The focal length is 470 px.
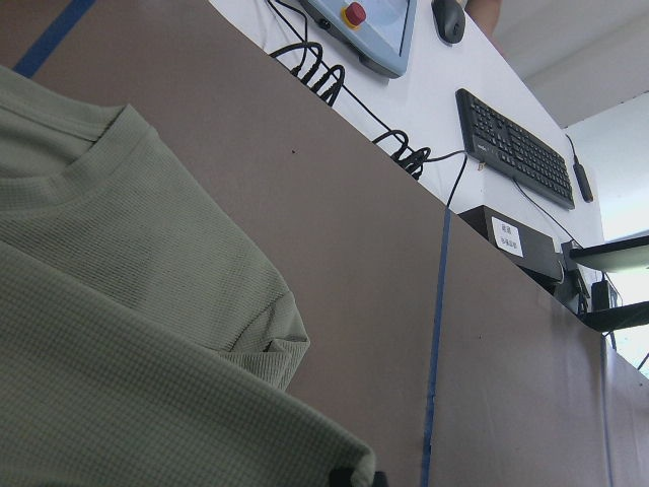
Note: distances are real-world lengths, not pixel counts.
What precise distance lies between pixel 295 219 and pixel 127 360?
0.748 feet

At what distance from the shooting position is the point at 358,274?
16.65 inches

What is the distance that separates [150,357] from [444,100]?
2.598 feet

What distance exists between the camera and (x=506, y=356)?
55.4 centimetres

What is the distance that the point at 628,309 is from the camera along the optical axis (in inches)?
32.99

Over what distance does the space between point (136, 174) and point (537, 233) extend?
69.9 cm

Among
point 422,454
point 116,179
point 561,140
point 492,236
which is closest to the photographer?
point 116,179

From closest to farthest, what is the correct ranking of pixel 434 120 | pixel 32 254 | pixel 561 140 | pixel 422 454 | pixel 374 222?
pixel 32 254, pixel 422 454, pixel 374 222, pixel 434 120, pixel 561 140

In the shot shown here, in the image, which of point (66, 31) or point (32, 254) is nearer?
point (32, 254)

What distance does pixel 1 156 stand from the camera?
255mm

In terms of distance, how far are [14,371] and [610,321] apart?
924 mm

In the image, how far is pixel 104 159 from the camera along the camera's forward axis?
29.1 centimetres

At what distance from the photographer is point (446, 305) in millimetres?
502

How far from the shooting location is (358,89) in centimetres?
67.9

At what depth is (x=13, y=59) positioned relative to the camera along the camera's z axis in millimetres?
275

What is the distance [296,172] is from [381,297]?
13.8cm

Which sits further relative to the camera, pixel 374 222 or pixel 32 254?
pixel 374 222

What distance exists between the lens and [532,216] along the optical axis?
0.96 meters

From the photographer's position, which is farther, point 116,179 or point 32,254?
point 116,179

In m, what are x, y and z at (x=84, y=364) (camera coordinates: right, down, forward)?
(-0.092, 0.045, 0.181)

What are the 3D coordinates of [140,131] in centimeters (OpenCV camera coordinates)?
(-12.3, -7.6, 31.3)

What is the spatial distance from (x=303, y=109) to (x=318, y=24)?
0.937 feet

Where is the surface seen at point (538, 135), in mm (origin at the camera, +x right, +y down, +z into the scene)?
(517, -268, 1140)
